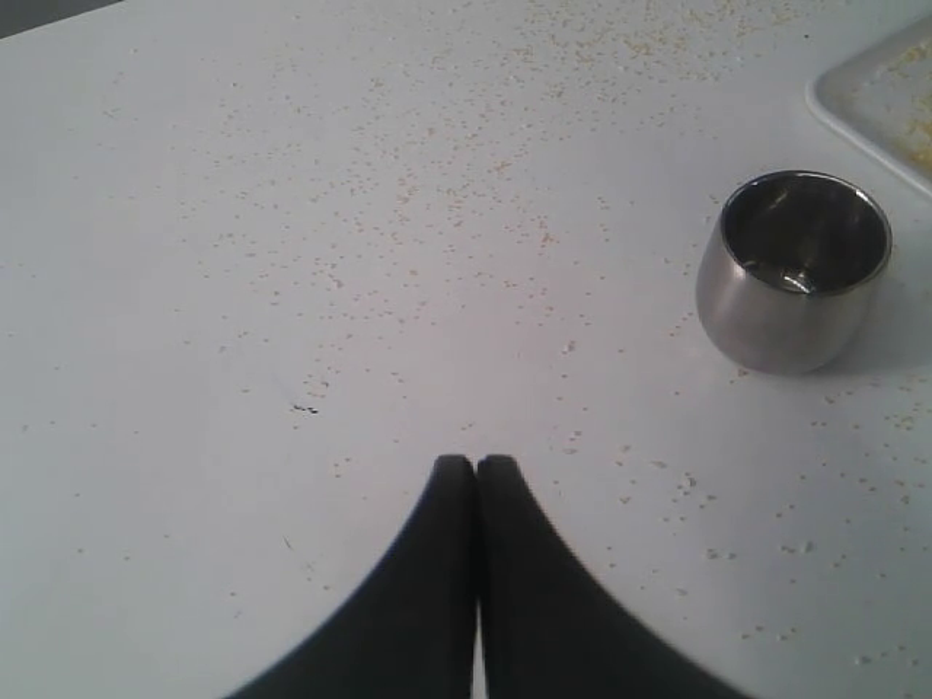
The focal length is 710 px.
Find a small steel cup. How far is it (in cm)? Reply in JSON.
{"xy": [797, 254], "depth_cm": 34.1}
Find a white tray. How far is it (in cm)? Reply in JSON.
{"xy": [875, 98], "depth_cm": 42.8}
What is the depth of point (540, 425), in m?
0.349
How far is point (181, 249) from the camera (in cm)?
44.5
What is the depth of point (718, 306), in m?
0.322
